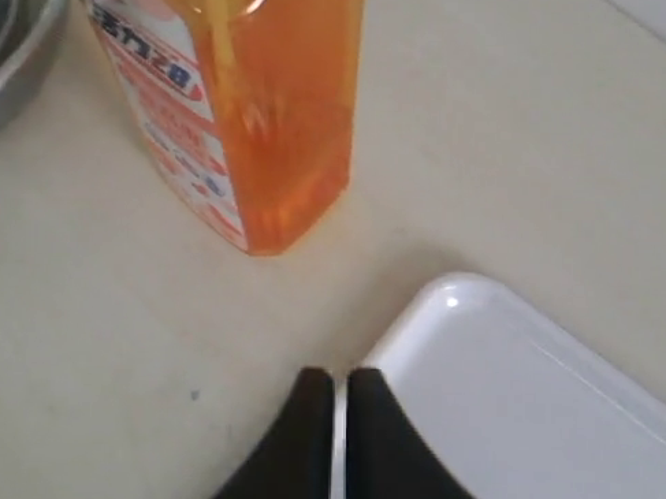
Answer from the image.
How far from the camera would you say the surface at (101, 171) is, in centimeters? Estimated at 38.0cm.
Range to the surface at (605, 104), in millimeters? Somewhere near 402mm.
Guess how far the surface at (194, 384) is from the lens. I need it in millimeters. 334mm.
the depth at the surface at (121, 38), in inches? The camera is 9.6in from the surface at (121, 38).
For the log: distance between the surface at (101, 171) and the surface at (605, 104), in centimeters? That's roughly 29.6cm.
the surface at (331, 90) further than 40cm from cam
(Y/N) N
